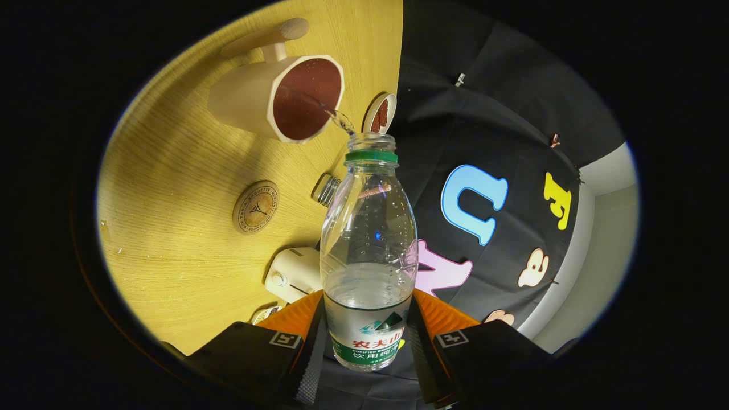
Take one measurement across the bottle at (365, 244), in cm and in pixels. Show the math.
Real size ≈ 5.6 cm
Opposite edges: (320, 244), (417, 244)
Size in the image = 417 - 320 = 97 px
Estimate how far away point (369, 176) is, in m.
0.100
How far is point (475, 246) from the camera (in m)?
0.656
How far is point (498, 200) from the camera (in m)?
0.671
